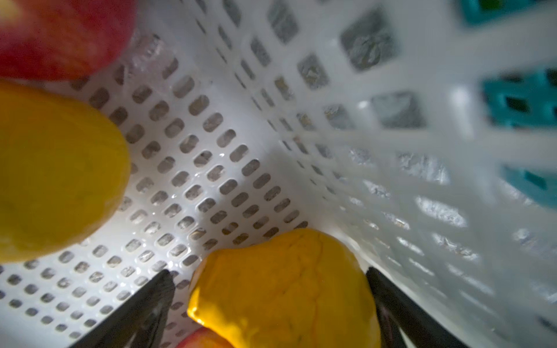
Suppose a haze effect is added that grows stronger toward the bottom of the picture; which of the red apple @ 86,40 or the yellow fruit @ 281,293 looks hazier? -> the yellow fruit
Would a student be correct in claiming the camera is closer to the red apple than to the yellow fruit @ 281,293? -> yes
Which side of the red apple would I tap, right or left as seen in the image, to move it closer to the yellow fruit @ 281,293? -> left
If the red apple were packed so it is in the same image column as the yellow fruit @ 281,293, would that mean pushing it left? -> no
Suppose a leash fixed at the camera lets a toy go as far as the yellow fruit @ 281,293 at most. Could the toy get to the red apple? -> yes
